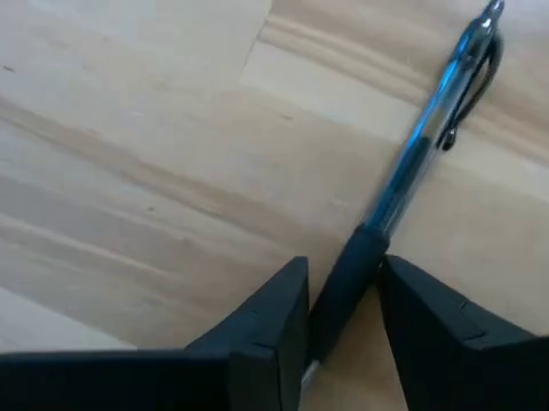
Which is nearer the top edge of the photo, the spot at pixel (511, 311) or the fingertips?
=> the fingertips
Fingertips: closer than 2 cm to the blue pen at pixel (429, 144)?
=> no
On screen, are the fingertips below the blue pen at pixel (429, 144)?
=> yes
